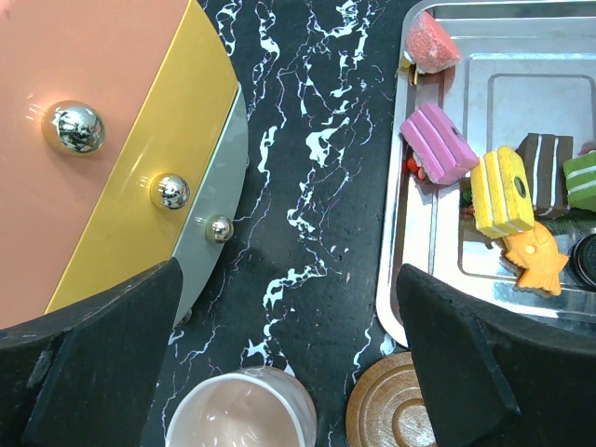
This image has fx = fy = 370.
Query: What is the depth value of the steel tray located at (521, 93) in cm? A rough figure will do. Tell me briefly.
Result: Maybe 33 cm.
Query: At what distance from the camera does pixel (531, 414) appear in cm? A rough figure will do. Tell me briefly.
Result: 7 cm from the camera.
Query: Which lies at the greater depth: the bench located at (307, 186) or the sweets located at (501, 191)? Tell me briefly.
Result: The bench is more distant.
Query: Depth to the pink cup located at (242, 410), please. Report lengths in cm. A rough figure will do. Tell me briefly.
Result: Close to 29 cm.
